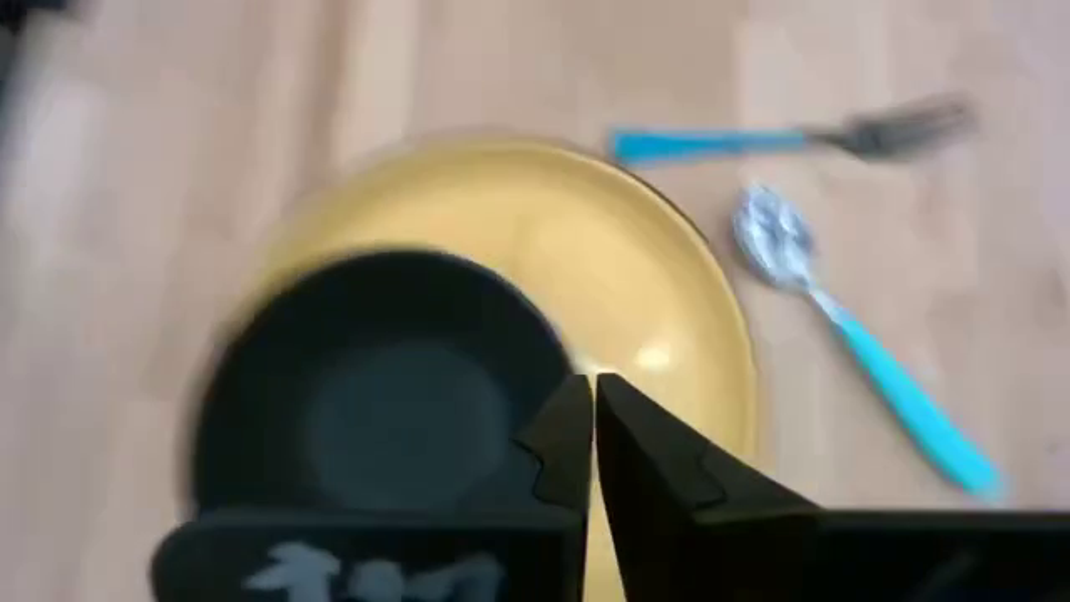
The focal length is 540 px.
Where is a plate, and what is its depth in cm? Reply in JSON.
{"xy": [514, 203], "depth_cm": 29.4}
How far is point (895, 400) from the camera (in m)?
0.283
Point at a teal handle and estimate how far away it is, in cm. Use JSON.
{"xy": [948, 450], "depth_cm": 27.7}
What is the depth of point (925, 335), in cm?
29.3
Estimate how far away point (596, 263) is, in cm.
29.1
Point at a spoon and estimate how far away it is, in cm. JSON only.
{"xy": [771, 231], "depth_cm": 29.1}
